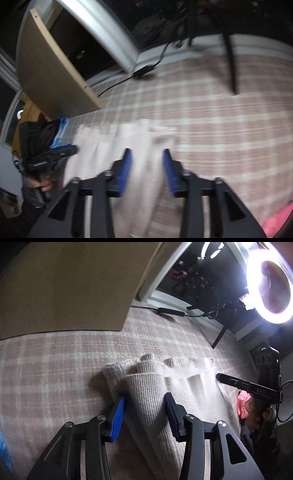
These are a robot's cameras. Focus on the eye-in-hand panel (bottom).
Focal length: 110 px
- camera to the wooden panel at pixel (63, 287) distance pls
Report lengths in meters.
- It's 0.083 meters away.
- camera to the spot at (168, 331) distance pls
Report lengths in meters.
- It's 0.268 meters away.
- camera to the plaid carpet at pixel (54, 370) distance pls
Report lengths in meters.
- It's 0.121 meters away.
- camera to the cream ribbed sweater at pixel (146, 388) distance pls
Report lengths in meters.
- It's 0.109 meters away.
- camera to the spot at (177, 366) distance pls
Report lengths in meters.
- It's 0.185 meters away.
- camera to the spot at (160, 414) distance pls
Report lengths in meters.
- It's 0.100 meters away.
